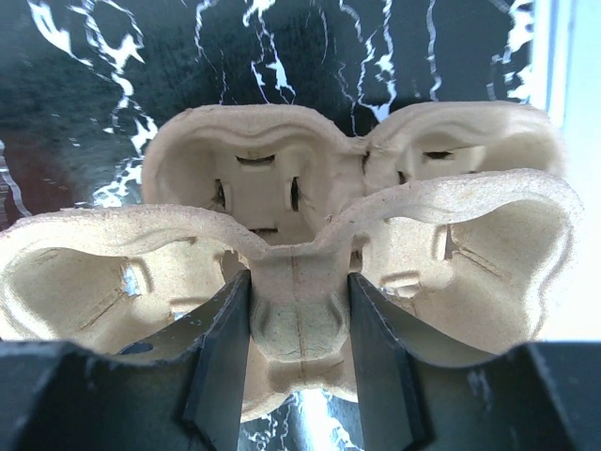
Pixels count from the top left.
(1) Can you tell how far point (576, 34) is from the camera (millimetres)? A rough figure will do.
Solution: 267 mm.
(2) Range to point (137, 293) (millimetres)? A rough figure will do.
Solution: 169 mm.
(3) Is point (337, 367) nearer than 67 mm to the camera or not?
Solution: No.
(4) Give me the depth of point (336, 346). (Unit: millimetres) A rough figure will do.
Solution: 135 mm.
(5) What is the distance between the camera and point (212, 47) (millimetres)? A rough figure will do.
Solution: 213 mm.
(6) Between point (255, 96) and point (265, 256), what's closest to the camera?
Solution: Point (265, 256).
